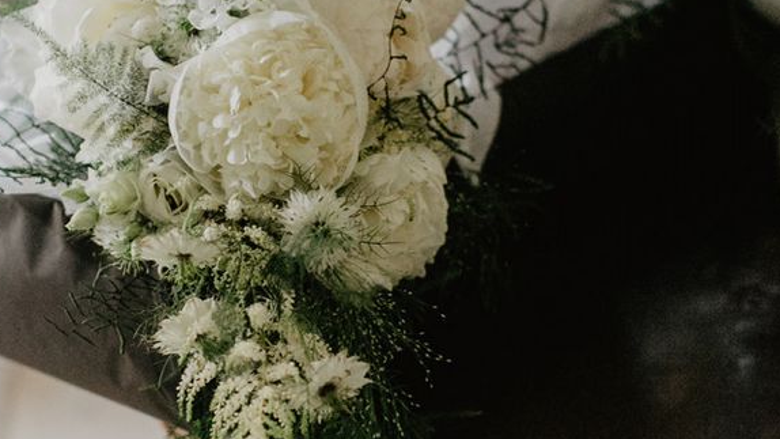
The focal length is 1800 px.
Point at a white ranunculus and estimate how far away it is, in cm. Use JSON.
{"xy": [269, 108], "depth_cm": 81.0}
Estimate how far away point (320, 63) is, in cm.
81.8
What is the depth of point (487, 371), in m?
0.95
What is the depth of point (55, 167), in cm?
90.5
